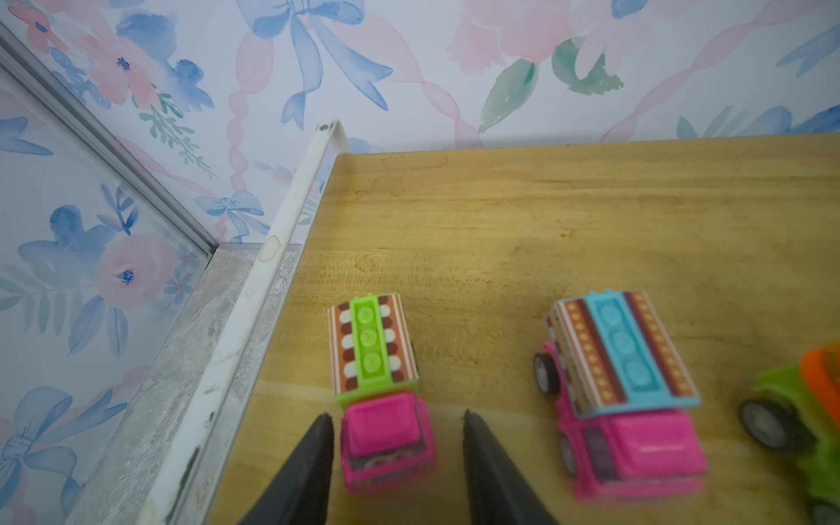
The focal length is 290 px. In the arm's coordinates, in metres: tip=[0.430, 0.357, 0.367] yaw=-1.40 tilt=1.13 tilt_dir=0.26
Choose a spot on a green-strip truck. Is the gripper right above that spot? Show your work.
Green-strip truck: at (382, 426)
Where the gripper would land: (393, 430)
Offset right in the picture: about 0.001 m
Offset up in the picture: about -0.002 m
Picture right, in the arm's axes = (cos(yaw), sin(yaw)) = (cos(-1.40), sin(-1.40)) = (0.170, -0.985)
Picture up, in the arm's axes = (-sin(yaw), cos(yaw)) = (0.985, 0.170)
Move = offset right * picture right + offset up * picture up = 0.001 * (0.170, -0.985) + (-0.002) * (0.985, 0.170) = (-0.002, -0.001) m
New position = tip + move = (0.430, 0.357) + (-0.002, -0.001) = (0.428, 0.356) m
Distance to move = sqrt((-0.002)^2 + (-0.001)^2) = 0.002 m
Lined up (within 0.02 m)? 0.002 < 0.02, so yes
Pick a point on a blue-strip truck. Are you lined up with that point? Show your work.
Blue-strip truck: at (635, 441)
Where the gripper would land: (393, 430)
Offset right in the picture: about 0.062 m
Offset up in the picture: about -0.008 m
Picture right, in the arm's axes = (cos(yaw), sin(yaw)) = (cos(-1.40), sin(-1.40)) = (0.170, -0.985)
Picture up, in the arm's axes = (-sin(yaw), cos(yaw)) = (0.985, 0.170)
Move = offset right * picture right + offset up * picture up = 0.062 * (0.170, -0.985) + (-0.008) * (0.985, 0.170) = (0.003, -0.062) m
New position = tip + move = (0.430, 0.357) + (0.003, -0.062) = (0.433, 0.295) m
Distance to move = sqrt(0.003^2 + (-0.062)^2) = 0.062 m
Lined up (within 0.02 m)? 0.062 >= 0.02, so no
